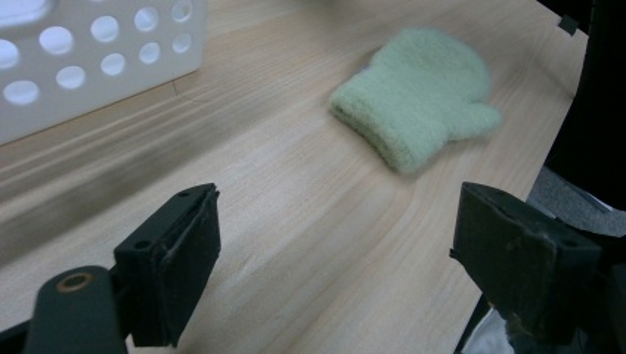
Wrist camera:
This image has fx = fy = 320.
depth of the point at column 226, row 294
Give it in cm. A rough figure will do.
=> 11 cm
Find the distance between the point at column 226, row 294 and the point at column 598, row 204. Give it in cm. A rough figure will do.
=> 146 cm
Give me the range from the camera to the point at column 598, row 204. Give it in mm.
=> 1127 mm
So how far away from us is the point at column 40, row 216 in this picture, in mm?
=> 105 mm
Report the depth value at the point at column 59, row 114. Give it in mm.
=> 121 mm
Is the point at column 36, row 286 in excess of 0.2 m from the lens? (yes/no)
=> No
